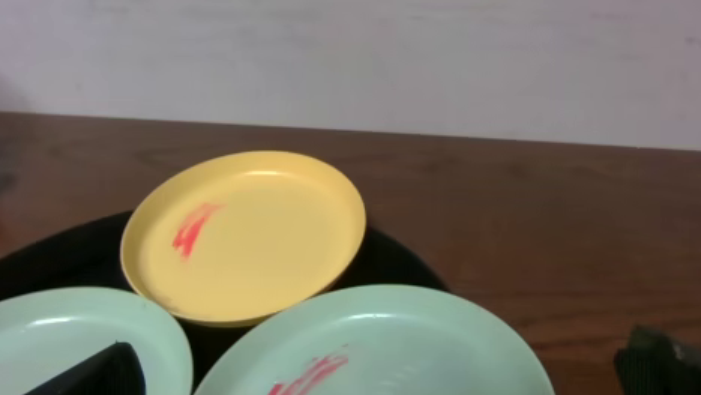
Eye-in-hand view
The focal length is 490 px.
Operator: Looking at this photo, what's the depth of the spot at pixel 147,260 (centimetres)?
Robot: 36.9 cm from the camera.
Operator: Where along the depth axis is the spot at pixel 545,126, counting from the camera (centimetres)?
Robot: Looks like 58.5 cm.
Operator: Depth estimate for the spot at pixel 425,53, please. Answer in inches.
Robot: It's about 22.1 in away.
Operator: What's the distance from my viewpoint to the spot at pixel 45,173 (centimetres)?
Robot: Approximately 53.2 cm.
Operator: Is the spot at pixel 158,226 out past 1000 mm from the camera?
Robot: no
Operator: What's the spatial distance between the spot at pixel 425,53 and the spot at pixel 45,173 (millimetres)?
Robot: Close to 439 mm.
